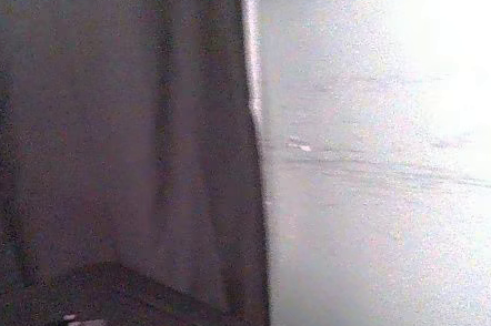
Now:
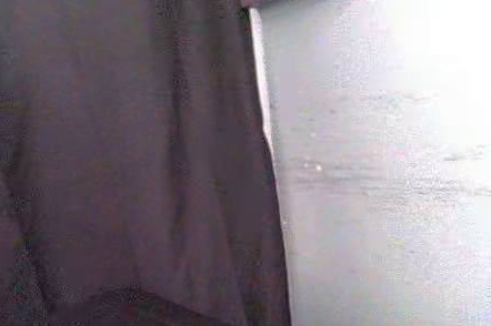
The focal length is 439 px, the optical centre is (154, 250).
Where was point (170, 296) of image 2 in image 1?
[150, 273]
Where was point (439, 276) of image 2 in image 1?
[417, 263]
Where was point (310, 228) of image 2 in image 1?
[293, 210]
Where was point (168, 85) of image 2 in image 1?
[155, 56]
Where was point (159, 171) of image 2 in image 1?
[143, 145]
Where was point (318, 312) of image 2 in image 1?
[297, 294]
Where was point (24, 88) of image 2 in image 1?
[4, 51]
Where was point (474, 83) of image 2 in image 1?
[466, 68]
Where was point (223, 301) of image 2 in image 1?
[204, 280]
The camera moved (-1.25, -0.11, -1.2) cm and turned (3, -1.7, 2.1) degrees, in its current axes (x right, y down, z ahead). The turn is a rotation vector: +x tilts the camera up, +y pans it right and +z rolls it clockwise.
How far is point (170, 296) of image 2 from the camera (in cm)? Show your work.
Match in image 1: (150, 273)
Lens distortion: small
Without the rotation = (150, 273) rotated by (-3, 1.7, -2.1) degrees = (164, 296)
Shift in x = 164 − 170 = -6 px, too small to triangulate
Estimated depth ≈ 93.8 cm
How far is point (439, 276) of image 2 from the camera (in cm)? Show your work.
Match in image 1: (417, 263)
Lens distortion: small
Without the rotation = (417, 263) rotated by (-3, 1.7, -2.1) degrees = (436, 276)
Shift in x = 436 − 439 = -3 px, too small to triangulate
Estimated depth ≈ 69.1 cm
